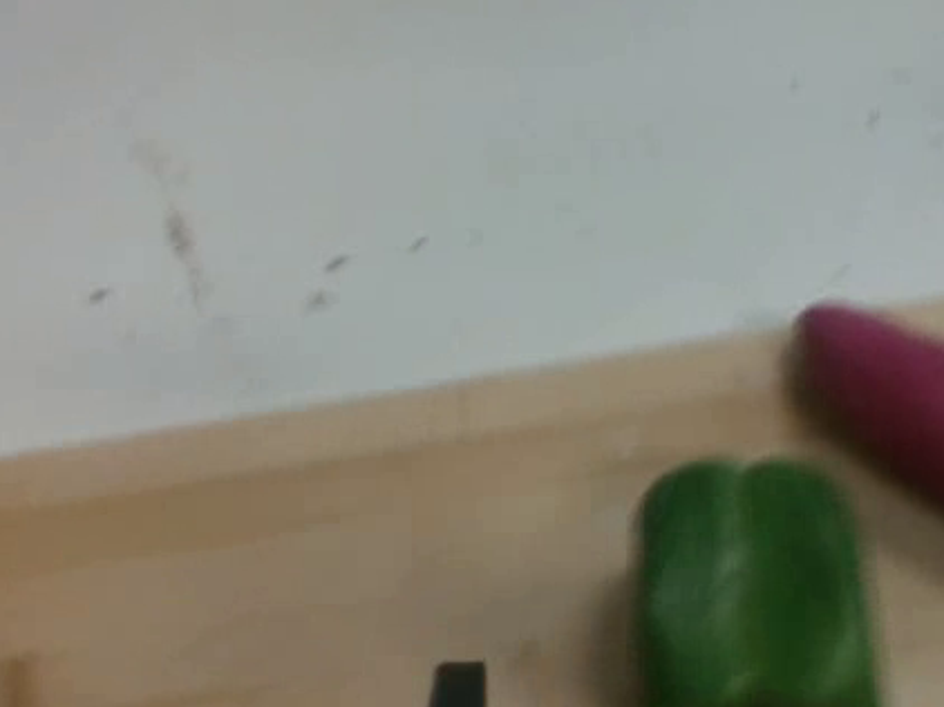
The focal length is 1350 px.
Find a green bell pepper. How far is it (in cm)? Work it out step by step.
Location: (750, 607)
Endpoints: (637, 634), (866, 609)
Span in pixels = sqrt((866 - 637)^2 + (634 - 609)^2) = 230 px
Actual span: about 5.9 cm
Distance from the camera = focal length * actual span / span in pixels = 1350 * 5.9 / 230 = 34.6 cm
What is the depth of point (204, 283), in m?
0.480
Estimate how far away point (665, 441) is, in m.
0.427
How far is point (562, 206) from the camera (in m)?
0.482
